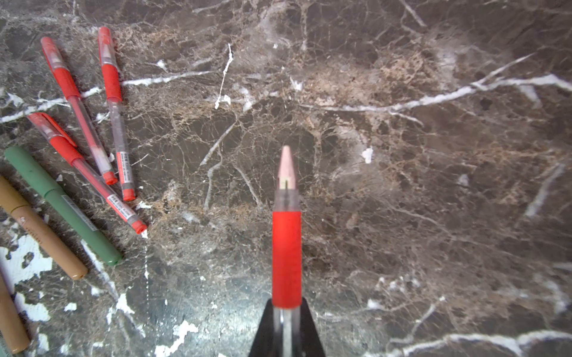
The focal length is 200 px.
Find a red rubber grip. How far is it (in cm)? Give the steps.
Location: (110, 71)
Edges: (108, 64), (114, 98)
Apparent size = sqrt((114 - 108)**2 + (98 - 64)**2) = 35 px
Physical size ~ 3.0 cm
Depth = focal length * physical size / apparent size = 200 * 3.0 / 35 = 17.1 cm
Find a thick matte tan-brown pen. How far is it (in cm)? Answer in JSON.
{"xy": [46, 242], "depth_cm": 16.5}
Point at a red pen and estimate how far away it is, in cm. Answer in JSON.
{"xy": [62, 143], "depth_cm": 17.4}
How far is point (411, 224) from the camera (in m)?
0.14
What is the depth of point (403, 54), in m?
0.16
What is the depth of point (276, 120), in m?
0.16
